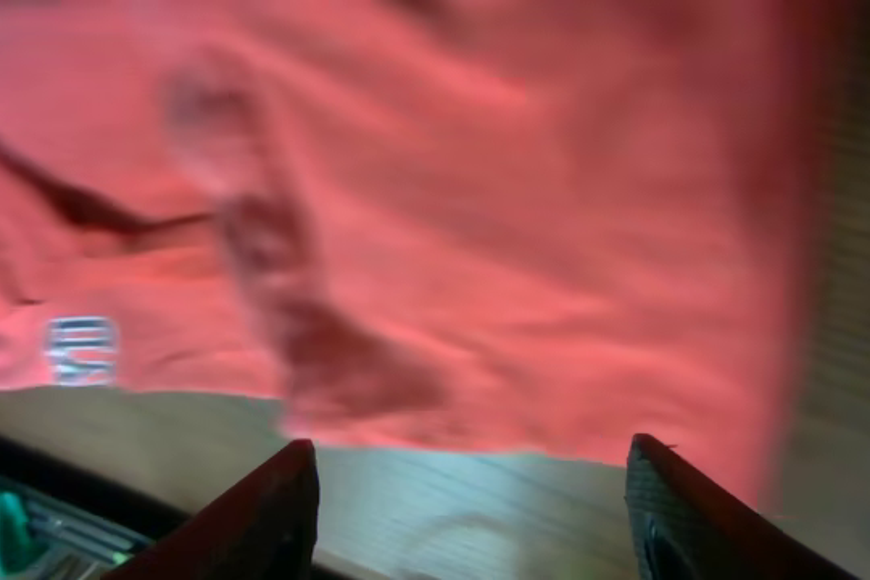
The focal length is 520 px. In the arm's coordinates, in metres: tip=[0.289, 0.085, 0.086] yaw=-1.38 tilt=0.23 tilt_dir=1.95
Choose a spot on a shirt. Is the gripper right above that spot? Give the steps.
Shirt: pixel (490, 210)
Spot straight below the gripper: (536, 261)
Gap right in the picture ~ -0.016 m
Gap up in the picture ~ 0.017 m
Picture right, in the arm's axes = (cos(yaw), sin(yaw)) = (cos(-1.38), sin(-1.38)) = (0.190, -0.982)
Picture up, in the arm's axes = (-sin(yaw), cos(yaw)) = (0.982, 0.190)
Move = gap right * picture right + gap up * picture up = -0.016 * (0.190, -0.982) + 0.017 * (0.982, 0.190) = (0.014, 0.019) m
Target = tip + move = (0.289, 0.085) + (0.014, 0.019) = (0.303, 0.104) m
Distance to move = sqrt(0.014**2 + 0.019**2) = 0.024 m
Lined up (within 0.02 m)? 0.024 >= 0.02, so no
